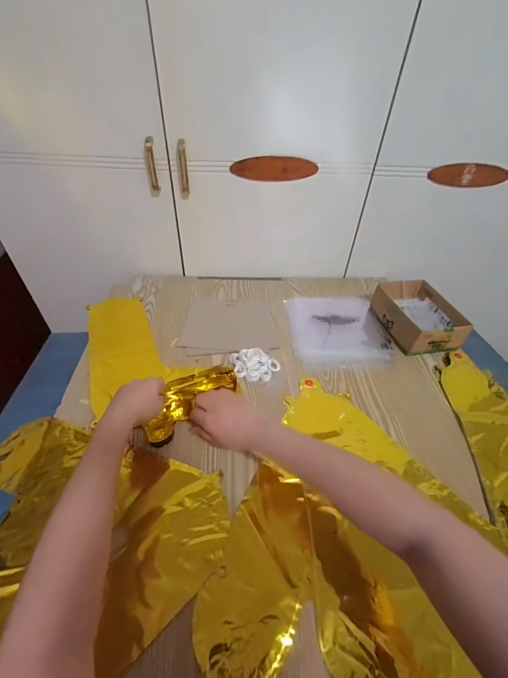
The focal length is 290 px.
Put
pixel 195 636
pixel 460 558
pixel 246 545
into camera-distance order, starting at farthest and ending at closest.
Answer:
pixel 246 545, pixel 195 636, pixel 460 558

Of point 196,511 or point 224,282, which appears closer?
point 196,511

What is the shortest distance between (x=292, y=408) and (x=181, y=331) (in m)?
0.30

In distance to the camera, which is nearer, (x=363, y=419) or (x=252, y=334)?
(x=363, y=419)

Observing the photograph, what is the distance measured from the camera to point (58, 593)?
0.723 ft

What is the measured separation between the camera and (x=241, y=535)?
14.70 inches

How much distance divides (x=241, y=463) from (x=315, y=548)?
0.464ft

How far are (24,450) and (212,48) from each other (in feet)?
2.53

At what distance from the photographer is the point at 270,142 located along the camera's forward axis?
26.44 inches

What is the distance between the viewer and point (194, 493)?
1.326ft

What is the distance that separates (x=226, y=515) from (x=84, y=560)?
18.3 centimetres

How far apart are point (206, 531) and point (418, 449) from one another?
1.132 feet

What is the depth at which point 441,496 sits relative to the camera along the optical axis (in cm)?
42.0

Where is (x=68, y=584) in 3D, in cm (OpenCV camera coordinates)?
(-14.2, 18.8, 22.8)

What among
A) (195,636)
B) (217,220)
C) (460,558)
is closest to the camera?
(460,558)

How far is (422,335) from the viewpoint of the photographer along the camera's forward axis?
0.58 meters

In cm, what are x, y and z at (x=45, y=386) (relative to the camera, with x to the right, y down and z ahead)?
(-38.7, 8.7, 54.7)

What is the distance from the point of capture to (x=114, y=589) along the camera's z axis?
1.082 ft

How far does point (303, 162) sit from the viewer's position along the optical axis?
639 mm

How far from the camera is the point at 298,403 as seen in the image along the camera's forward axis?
1.731ft

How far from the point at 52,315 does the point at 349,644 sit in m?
1.01

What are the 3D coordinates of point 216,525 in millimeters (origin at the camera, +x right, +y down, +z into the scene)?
(-49, 237, 379)

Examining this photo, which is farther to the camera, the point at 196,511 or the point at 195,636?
the point at 196,511
